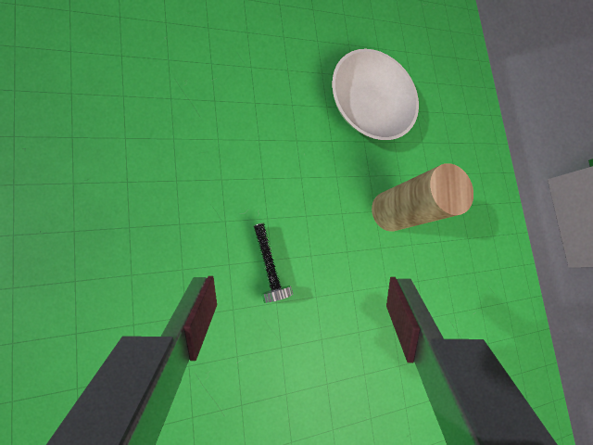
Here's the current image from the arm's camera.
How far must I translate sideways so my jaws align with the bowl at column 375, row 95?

The horizontal offset in the image from the tool tip to the bowl is 7.5 centimetres to the right.

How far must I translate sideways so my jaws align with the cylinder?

The horizontal offset in the image from the tool tip to the cylinder is 9.1 centimetres to the right.

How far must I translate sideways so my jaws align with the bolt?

The horizontal offset in the image from the tool tip to the bolt is 2.1 centimetres to the left.

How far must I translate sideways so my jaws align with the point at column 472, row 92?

The horizontal offset in the image from the tool tip to the point at column 472, row 92 is 19.9 centimetres to the right.

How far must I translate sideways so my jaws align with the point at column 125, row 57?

The horizontal offset in the image from the tool tip to the point at column 125, row 57 is 14.4 centimetres to the left.

